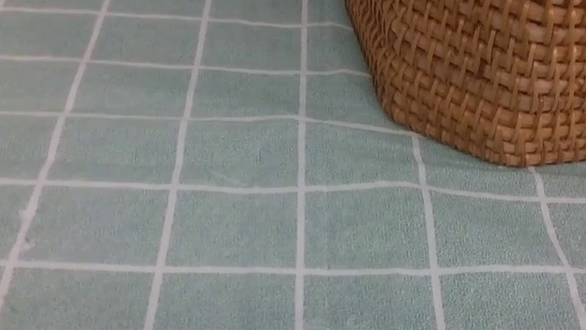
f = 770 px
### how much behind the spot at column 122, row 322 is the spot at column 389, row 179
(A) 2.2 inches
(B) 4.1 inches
A

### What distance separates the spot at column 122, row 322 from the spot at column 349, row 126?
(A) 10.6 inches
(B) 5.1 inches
B

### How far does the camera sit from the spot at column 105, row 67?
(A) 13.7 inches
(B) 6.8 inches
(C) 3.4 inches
A

